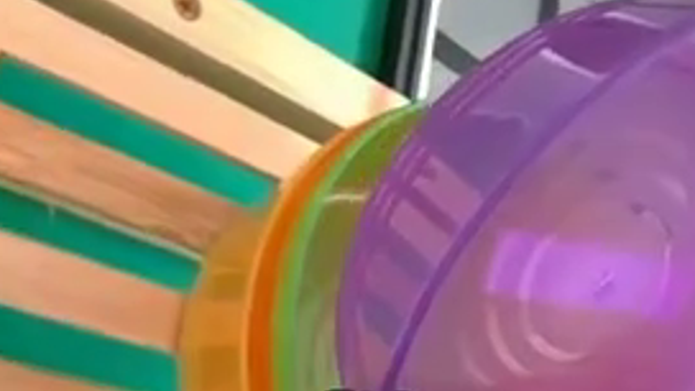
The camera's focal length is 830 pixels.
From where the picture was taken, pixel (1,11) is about 19.0 centimeters away.
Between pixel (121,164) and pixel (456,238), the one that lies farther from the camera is pixel (121,164).
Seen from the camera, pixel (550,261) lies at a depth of 14.8 centimeters.
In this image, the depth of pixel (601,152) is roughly 14.3 centimeters.
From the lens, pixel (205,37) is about 22.4 centimeters away.
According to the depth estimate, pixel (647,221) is 15.0 centimeters from the camera.
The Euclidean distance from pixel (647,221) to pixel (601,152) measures 1.8 centimeters.
